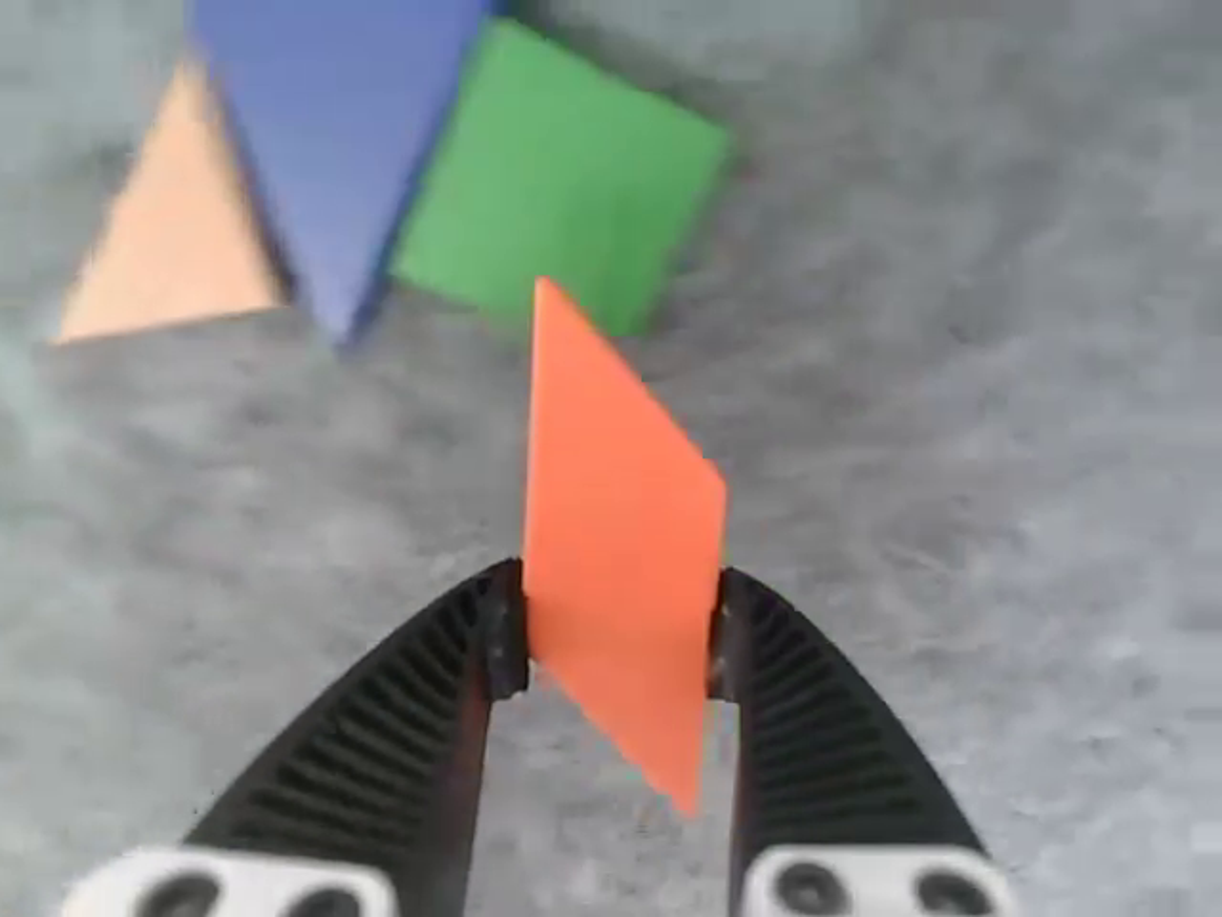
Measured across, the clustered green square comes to 1.5 in.
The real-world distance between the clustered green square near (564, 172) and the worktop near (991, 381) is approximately 3.0 in.
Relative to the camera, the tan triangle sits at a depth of 5.1 in.
